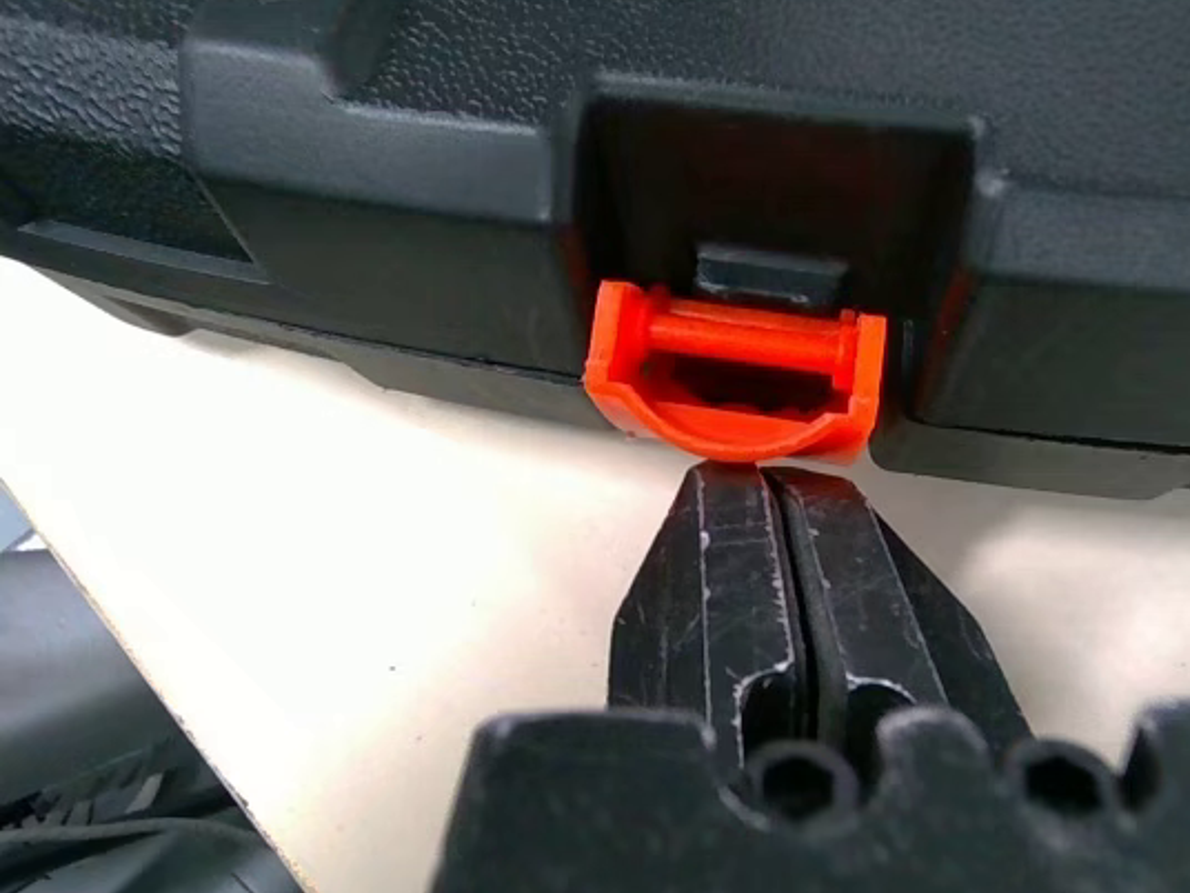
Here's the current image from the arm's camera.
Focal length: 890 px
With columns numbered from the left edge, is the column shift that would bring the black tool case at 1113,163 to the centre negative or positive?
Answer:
negative
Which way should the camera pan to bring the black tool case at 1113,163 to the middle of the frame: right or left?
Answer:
right
